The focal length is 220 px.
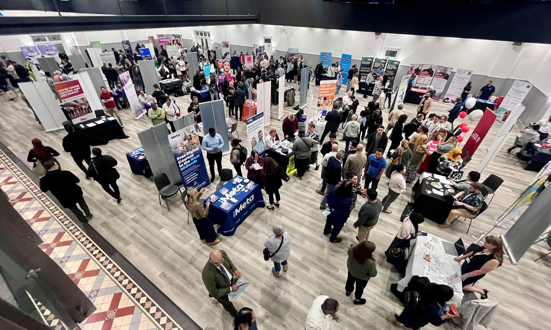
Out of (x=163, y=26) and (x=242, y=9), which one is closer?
(x=163, y=26)

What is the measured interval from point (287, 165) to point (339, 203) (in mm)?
2508

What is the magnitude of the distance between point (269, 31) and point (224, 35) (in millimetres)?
5370

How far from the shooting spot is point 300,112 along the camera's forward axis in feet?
25.3

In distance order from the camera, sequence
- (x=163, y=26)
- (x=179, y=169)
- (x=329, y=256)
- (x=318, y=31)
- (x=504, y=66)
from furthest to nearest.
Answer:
(x=318, y=31) → (x=504, y=66) → (x=179, y=169) → (x=329, y=256) → (x=163, y=26)

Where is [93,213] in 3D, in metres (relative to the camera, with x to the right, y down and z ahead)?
(-4.22, 1.12, 5.13)

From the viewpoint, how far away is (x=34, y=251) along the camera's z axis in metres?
2.05

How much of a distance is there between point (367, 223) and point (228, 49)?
20.0 metres

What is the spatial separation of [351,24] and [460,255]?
516cm

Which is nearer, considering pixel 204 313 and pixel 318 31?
pixel 204 313

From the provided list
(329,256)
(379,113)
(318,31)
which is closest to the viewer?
(329,256)

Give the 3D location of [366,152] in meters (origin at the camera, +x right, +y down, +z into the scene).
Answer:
(2.79, -0.39, 6.75)

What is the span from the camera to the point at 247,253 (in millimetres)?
4359

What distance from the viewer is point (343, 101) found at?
837 cm

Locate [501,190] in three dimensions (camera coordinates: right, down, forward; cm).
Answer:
(644, 72, 628)

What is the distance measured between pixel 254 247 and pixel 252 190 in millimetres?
1205

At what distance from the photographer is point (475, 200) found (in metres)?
4.46

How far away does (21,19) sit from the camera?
202 cm

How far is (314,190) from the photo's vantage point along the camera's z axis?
602 cm

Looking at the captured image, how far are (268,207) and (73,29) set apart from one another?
439 cm

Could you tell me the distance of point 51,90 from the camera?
834 centimetres

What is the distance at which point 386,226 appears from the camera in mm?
5023

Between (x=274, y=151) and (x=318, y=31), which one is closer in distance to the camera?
(x=274, y=151)
